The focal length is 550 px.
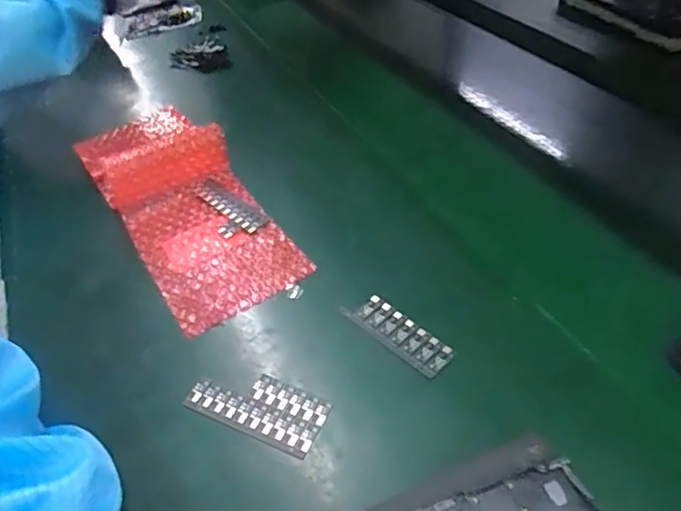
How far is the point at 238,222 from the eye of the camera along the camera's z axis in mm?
517

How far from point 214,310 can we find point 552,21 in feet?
2.442

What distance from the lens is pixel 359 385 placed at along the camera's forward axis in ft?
2.013

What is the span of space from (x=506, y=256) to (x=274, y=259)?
21.6cm

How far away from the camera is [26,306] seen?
0.477m

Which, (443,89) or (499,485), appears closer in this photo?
(499,485)

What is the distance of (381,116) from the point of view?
2.203ft

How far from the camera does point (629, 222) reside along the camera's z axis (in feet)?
1.816

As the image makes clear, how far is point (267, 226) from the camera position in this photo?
1.663 feet

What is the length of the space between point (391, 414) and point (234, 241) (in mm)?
249

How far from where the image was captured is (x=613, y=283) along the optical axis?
470 mm

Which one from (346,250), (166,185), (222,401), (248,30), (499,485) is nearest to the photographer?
(499,485)

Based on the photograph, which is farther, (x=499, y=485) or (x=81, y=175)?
(x=81, y=175)

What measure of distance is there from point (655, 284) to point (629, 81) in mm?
411

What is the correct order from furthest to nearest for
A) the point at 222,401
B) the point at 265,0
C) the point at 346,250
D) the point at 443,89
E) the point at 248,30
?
the point at 265,0 → the point at 248,30 → the point at 443,89 → the point at 346,250 → the point at 222,401

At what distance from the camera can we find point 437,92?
710 millimetres

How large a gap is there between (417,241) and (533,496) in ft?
0.967

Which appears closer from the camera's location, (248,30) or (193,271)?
(193,271)

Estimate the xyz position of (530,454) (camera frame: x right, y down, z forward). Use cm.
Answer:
(10.8, 11.3, 31.4)

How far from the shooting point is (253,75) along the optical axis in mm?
805

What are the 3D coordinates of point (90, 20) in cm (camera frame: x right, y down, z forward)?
(-28.2, -26.5, 62.0)

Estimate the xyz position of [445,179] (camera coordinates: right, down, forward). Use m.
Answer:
(0.105, -0.076, 0.552)
